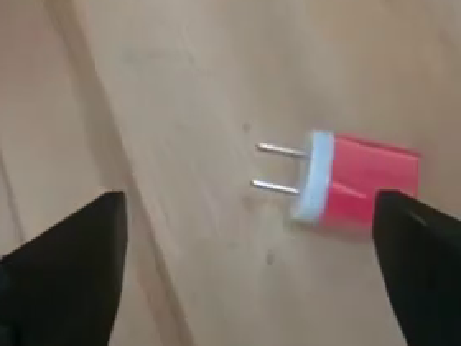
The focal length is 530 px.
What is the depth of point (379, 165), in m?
0.170
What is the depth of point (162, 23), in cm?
21.6
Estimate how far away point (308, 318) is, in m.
0.183
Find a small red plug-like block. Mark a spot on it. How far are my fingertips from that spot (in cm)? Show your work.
Where the fingertips would meet: at (254, 211), depth ≈ 11.0 cm
Small red plug-like block: at (356, 168), depth ≈ 16.9 cm
Forward = object depth − fingertip depth = 16.9 − 11.0 = 5.9 cm
Right of the fingertips ≈ 3.8 cm
Down from the fingertips ≈ -0.3 cm
Straight-line distance = √(forward² + right² + down²) = √(5.9² + 3.8² + (-0.3)²) = 7.0 cm
